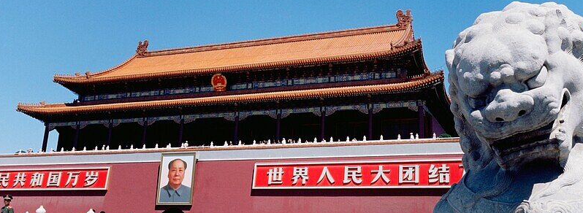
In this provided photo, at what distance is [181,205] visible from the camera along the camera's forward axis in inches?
701

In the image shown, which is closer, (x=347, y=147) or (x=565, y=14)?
(x=565, y=14)

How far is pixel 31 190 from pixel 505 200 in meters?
20.1

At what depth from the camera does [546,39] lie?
9.42ft

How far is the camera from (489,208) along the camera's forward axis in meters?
2.84

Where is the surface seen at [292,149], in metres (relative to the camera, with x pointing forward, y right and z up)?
(16.90, 0.04, -1.29)

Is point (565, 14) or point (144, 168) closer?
point (565, 14)

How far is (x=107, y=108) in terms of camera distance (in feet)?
74.0

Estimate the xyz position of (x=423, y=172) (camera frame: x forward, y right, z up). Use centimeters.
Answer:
(1494, 355, -178)

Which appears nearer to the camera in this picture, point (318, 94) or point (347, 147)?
point (347, 147)

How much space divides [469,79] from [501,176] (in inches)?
22.8

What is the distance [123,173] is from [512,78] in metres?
17.8

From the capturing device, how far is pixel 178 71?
75.4 ft

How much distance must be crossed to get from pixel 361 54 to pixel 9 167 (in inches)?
526

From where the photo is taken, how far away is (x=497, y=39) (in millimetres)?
2797

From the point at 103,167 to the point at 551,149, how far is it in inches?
728

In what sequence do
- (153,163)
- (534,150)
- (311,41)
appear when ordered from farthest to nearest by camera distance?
(311,41)
(153,163)
(534,150)

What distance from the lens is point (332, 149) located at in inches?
645

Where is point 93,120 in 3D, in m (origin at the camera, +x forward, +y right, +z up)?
(23.62, -8.22, -0.59)

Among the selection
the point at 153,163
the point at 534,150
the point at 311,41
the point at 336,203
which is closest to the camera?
the point at 534,150

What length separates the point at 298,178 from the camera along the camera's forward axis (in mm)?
16490

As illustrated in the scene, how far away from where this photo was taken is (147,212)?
59.8 feet

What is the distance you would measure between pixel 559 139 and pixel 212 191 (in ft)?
51.0
